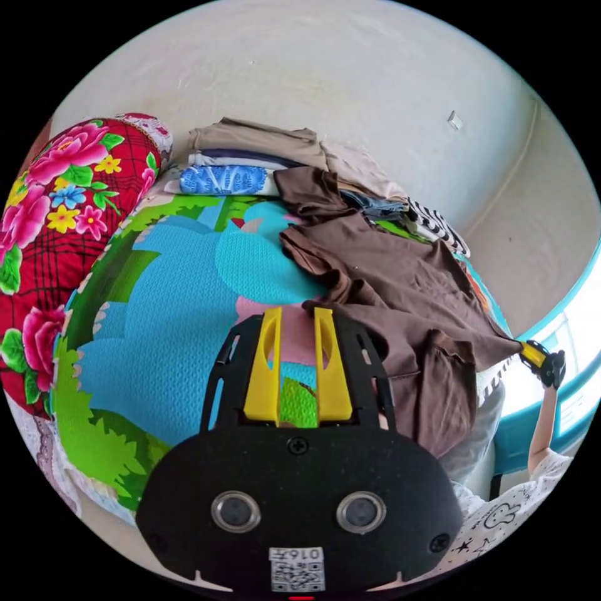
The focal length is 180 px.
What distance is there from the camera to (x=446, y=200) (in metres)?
1.09

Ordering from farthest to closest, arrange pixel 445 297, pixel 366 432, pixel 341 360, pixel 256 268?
pixel 445 297 → pixel 256 268 → pixel 341 360 → pixel 366 432

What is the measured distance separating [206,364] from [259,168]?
1.959 feet

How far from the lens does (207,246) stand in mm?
339

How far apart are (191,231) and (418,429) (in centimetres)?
63.8

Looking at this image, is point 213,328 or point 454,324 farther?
point 454,324

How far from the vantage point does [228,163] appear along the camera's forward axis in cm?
42.7

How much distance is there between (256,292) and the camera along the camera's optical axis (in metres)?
0.31

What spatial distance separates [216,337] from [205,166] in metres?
0.55

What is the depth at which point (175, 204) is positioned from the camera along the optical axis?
404 millimetres

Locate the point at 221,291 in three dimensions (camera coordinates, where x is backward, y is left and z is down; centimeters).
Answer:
(-28.9, 14.1, -2.5)

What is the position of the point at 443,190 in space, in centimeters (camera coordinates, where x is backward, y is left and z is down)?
(-99.4, -118.5, -97.0)

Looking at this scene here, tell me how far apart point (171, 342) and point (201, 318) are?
60 millimetres

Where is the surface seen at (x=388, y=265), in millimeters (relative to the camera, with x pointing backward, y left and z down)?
(-469, -250, -116)

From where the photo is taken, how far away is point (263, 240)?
1.313ft

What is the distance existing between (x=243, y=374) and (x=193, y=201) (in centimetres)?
59.6

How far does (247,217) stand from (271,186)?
0.17 metres

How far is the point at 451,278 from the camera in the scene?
0.56 meters

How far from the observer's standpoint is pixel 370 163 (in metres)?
0.70

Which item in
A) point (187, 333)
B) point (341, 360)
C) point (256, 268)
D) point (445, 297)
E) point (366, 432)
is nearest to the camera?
point (366, 432)

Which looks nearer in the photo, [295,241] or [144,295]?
[144,295]

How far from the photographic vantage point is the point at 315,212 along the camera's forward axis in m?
0.48

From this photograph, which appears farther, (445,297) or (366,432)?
(445,297)
